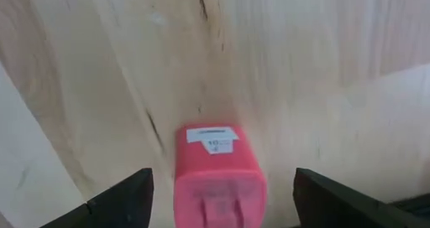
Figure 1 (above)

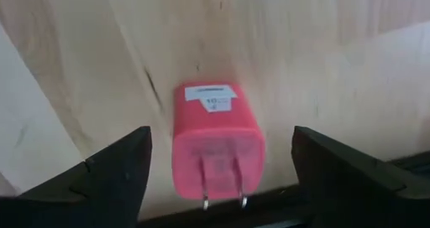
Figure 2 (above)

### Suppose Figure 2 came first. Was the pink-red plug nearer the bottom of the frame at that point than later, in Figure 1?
no

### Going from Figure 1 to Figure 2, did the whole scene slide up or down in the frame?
up

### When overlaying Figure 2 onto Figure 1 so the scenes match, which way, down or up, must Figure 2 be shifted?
down

